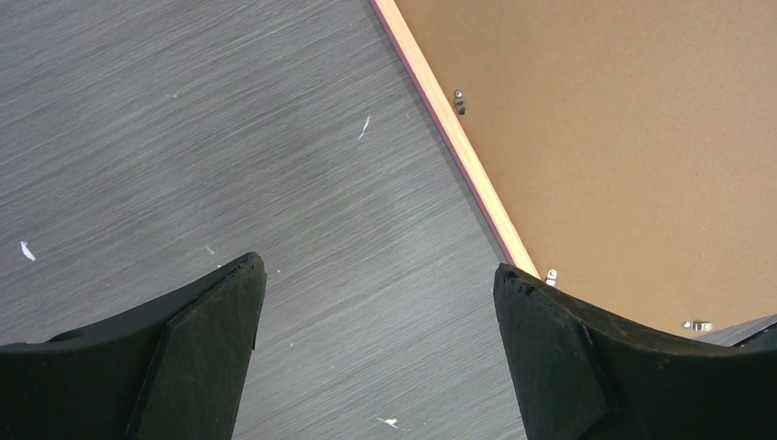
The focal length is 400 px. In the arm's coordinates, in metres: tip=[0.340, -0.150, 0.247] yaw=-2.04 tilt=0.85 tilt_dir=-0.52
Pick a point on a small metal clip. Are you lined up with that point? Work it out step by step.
Small metal clip: pixel (457, 93)
Going straight down, the gripper lands at: (367, 234)
Error right in the image: about 0.085 m
Error up in the image: about 0.135 m
Image right, in the arm's axes = (cos(yaw), sin(yaw)) = (cos(-2.04), sin(-2.04)) = (-0.452, -0.892)
Image up, in the arm's axes = (-sin(yaw), cos(yaw)) = (0.892, -0.452)
Move = error right * image right + error up * image up = 0.085 * (-0.452, -0.892) + 0.135 * (0.892, -0.452) = (0.082, -0.137) m
New position = tip + move = (0.340, -0.150) + (0.082, -0.137) = (0.422, -0.287) m
Length of the move = sqrt(0.082^2 + (-0.137)^2) = 0.160 m
Lined up (within 0.02 m)? 0.160 >= 0.02, so no
